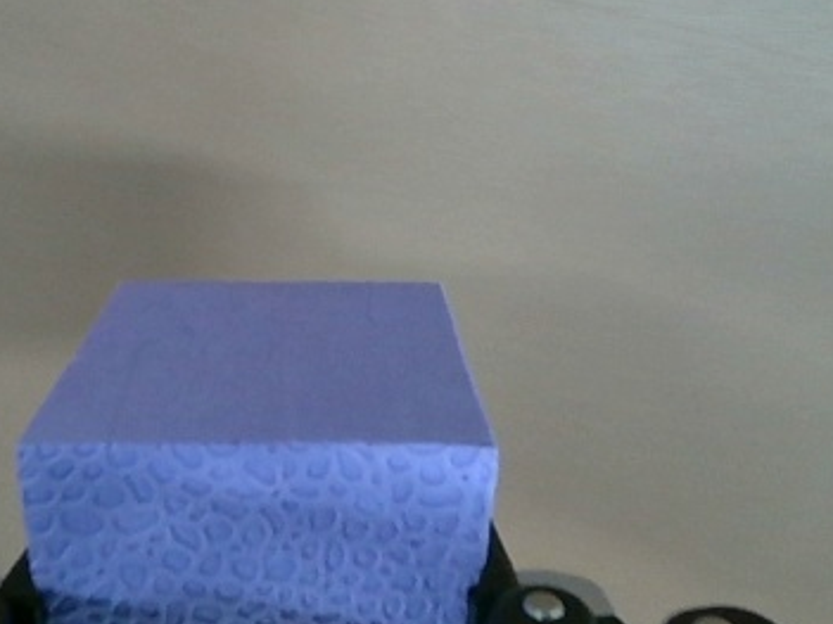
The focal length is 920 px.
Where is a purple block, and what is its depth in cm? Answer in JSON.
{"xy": [257, 463], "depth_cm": 11.6}
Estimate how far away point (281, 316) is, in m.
0.152
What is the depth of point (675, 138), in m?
0.267
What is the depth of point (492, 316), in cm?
28.1
